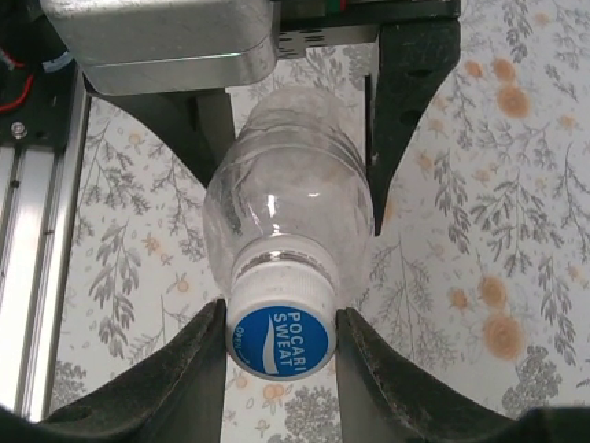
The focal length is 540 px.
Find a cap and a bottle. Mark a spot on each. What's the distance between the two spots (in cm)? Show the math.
Cap: at (283, 302), depth: about 13.2 cm
Bottle: at (287, 206), depth: about 16.4 cm
Gap across the image: about 2.6 cm
Depth gap = 16.4 - 13.2 = 3.2 cm
Straight-line distance = sqrt(gap across the image^2 + depth gap^2) = sqrt(2.6^2 + 3.2^2) = 4.1 cm
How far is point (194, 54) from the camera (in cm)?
10.7
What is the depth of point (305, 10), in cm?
14.8
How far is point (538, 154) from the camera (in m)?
0.571
